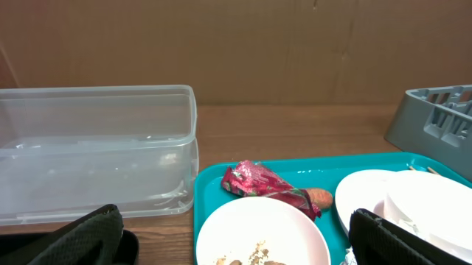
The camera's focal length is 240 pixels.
Query: Assuming the axes x right, y down, z forward, what is the location of the wrapper in millimetres relative to the camera?
Result: (31, 64, 321)
